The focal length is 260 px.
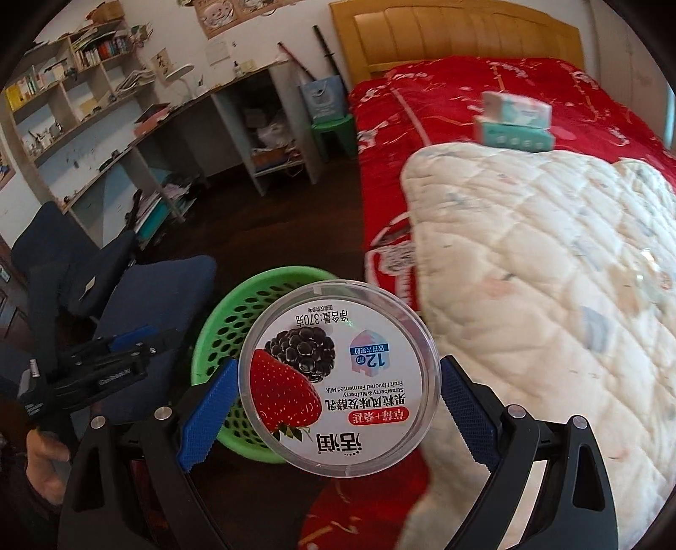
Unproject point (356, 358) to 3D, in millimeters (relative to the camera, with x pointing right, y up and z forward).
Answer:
(8, -30, 110)

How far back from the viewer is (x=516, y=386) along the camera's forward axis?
133 mm

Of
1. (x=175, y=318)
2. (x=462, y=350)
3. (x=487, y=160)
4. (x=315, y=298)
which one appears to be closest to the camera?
(x=315, y=298)

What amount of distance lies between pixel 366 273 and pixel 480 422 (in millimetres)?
305

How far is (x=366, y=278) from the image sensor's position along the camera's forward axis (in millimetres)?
365

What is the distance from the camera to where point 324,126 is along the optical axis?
4.412 ft

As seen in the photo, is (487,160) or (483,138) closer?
(487,160)

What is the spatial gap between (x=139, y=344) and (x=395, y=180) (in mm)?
465

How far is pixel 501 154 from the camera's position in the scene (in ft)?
1.016

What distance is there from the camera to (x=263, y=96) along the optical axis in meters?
1.300

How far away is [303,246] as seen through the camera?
113.6 cm

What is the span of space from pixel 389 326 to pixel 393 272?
22.9cm

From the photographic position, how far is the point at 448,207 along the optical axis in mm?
273

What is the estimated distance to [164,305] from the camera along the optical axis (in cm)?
45.2

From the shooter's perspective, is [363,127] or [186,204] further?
[186,204]

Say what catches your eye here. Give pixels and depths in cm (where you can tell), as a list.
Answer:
- round yogurt tub (338, 377): 10.9 cm
- bed (507, 85)
- cream quilted blanket (549, 262): 17.4 cm

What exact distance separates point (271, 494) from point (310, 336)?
0.777 meters

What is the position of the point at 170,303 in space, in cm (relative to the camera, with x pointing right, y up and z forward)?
(-33.9, -3.1, 45.2)
